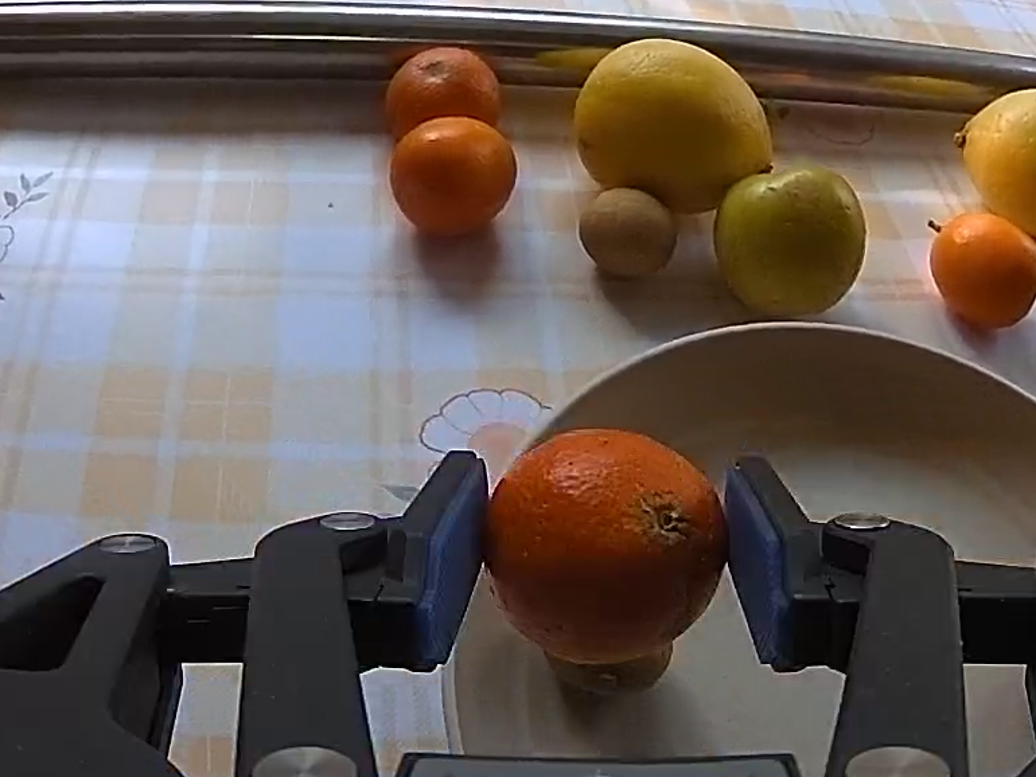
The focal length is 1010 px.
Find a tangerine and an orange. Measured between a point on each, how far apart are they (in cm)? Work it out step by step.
Tangerine: at (443, 79), depth ≈ 32.0 cm
Orange: at (451, 171), depth ≈ 29.3 cm
Difference across the image ≈ 3.2 cm
Depth difference = 32.0 - 29.3 = 2.7 cm
Straight-line distance = √(difference across the image² + depth difference²) = √(3.2² + 2.7²) = 4.2 cm
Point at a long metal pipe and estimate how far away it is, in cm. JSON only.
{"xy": [54, 43], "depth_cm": 31.7}
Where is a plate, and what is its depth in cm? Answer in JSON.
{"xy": [869, 420], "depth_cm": 27.5}
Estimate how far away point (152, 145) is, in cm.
31.6
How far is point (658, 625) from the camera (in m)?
0.135
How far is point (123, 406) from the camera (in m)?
0.246
